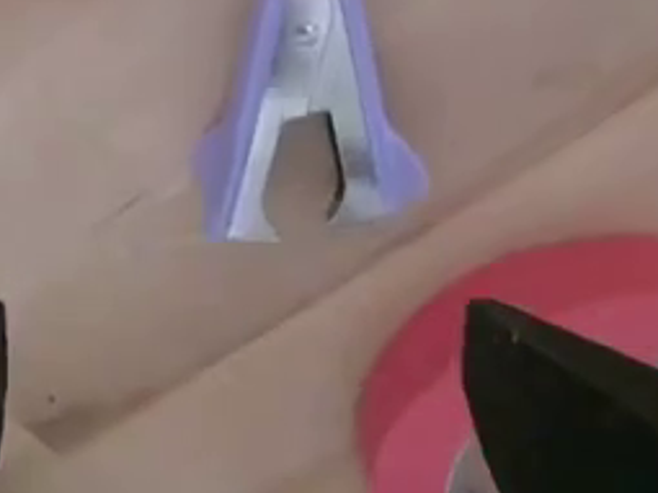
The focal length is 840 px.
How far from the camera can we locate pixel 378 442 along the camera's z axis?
8.89 inches

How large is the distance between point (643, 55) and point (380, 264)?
0.076m

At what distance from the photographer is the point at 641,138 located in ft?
0.692

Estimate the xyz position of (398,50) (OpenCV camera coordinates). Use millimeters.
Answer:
(15, -43, 189)

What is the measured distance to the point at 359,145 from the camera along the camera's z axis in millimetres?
187

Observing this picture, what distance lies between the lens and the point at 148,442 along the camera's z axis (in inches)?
9.46

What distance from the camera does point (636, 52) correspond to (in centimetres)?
19.9

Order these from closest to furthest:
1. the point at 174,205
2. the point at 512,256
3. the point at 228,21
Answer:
the point at 228,21 → the point at 174,205 → the point at 512,256

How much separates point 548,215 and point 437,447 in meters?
0.065

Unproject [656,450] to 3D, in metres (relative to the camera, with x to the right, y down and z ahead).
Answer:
(0.027, 0.017, 0.078)

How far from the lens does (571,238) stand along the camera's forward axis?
0.223m

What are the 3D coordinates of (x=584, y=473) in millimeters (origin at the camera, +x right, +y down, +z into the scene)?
(24, 22, 88)

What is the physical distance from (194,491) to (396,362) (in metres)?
0.078

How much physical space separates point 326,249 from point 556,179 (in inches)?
2.24

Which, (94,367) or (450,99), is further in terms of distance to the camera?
(94,367)

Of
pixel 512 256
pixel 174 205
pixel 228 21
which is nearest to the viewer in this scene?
pixel 228 21

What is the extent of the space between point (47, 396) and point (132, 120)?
0.088m

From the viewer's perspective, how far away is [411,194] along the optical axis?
0.204 meters

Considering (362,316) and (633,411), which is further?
(362,316)

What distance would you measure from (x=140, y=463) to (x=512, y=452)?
16.7 cm

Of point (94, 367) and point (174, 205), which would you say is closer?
point (174, 205)

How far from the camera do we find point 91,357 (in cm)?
22.1

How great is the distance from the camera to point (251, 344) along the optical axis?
0.227 meters
